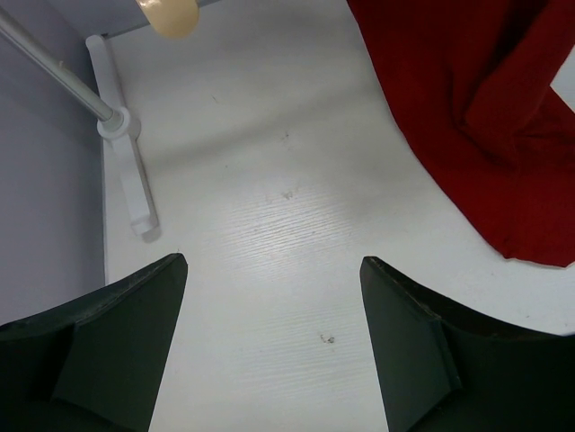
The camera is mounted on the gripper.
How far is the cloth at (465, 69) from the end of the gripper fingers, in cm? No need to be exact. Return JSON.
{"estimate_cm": 36}
